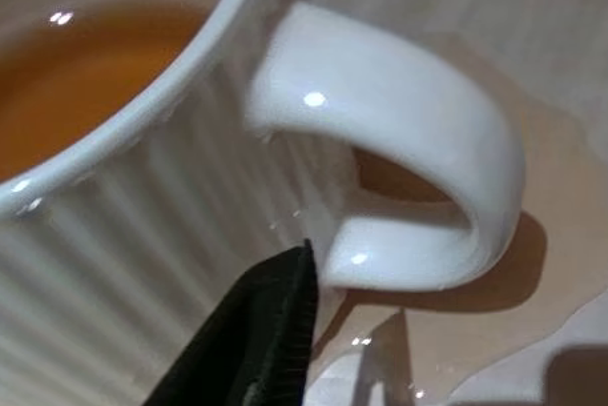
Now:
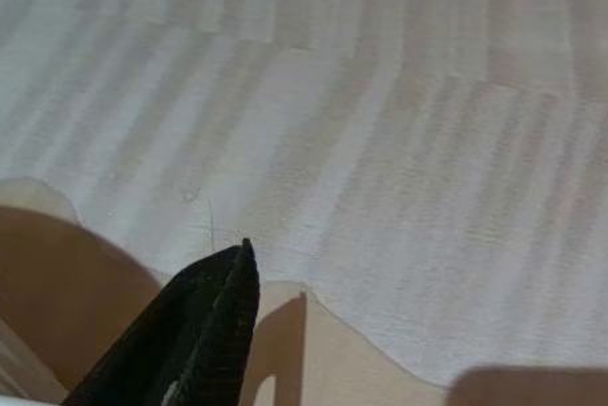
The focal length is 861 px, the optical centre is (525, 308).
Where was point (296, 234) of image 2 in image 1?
[449, 0]
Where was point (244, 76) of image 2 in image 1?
out of view
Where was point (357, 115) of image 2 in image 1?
out of view
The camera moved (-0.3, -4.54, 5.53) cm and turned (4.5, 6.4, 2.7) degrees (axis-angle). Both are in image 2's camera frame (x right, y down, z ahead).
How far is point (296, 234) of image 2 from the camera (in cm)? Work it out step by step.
In image 1: (449, 0)
Lens distortion: small
Corrected for the turn = (449, 0) rotated by (-4.5, -6.4, -2.7) degrees = (341, 76)
Shift in y = 76 - 234 = -158 px
Pixels from centre = 76 - 308 = -232 px
Depth = (focal length × move down - pixels from centre × move ahead) / shift = (861 × (-4.54) - (-232) × 5.53) / (-158) = (-3908.94 - (-1282.96)) / (-158) = -2625.98 / (-158) = 16.6 cm
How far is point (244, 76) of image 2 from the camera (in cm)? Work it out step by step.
In image 1: out of view, so can't triangulate
Depth ≈ 18.0 cm
